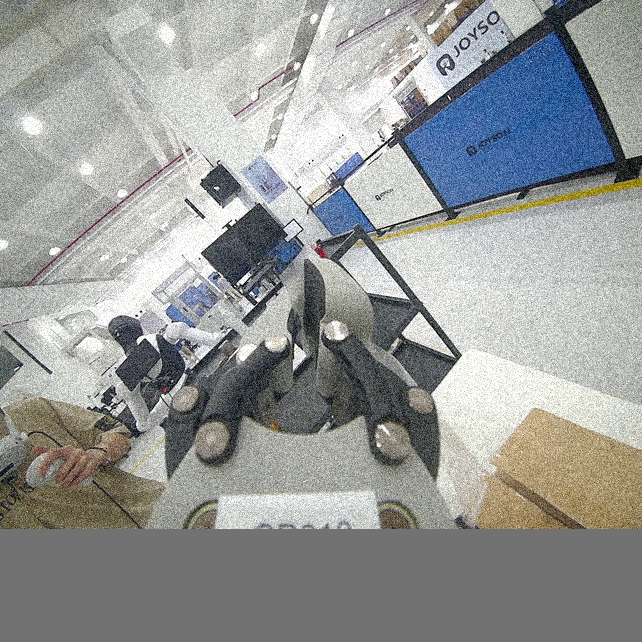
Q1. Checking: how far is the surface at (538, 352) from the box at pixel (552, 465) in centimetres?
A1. 107

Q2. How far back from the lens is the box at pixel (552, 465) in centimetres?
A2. 28

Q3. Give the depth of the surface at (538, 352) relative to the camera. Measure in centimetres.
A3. 106

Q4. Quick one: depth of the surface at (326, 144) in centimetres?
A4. 564

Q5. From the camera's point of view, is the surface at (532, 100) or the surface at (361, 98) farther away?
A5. surface at (361, 98)

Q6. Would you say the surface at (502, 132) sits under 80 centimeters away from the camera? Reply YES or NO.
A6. NO

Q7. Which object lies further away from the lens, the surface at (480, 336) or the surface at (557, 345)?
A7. surface at (480, 336)

